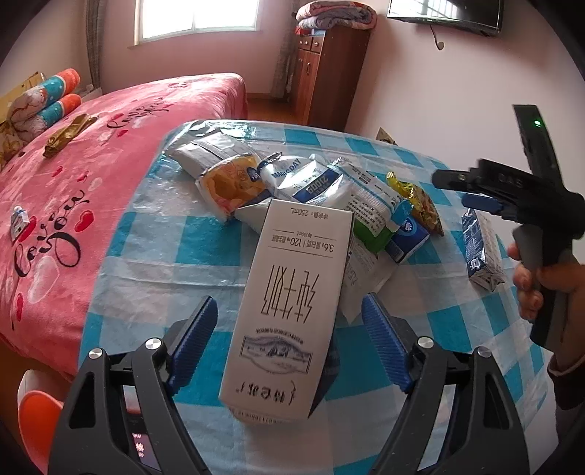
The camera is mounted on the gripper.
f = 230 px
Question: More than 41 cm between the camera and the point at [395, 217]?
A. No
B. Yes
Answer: A

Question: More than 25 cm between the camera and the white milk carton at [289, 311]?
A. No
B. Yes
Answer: A

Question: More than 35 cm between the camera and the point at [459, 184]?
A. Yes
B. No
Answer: B

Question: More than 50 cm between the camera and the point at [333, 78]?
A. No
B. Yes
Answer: B

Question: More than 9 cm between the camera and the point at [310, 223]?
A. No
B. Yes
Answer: B

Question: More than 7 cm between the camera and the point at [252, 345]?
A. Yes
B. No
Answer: A

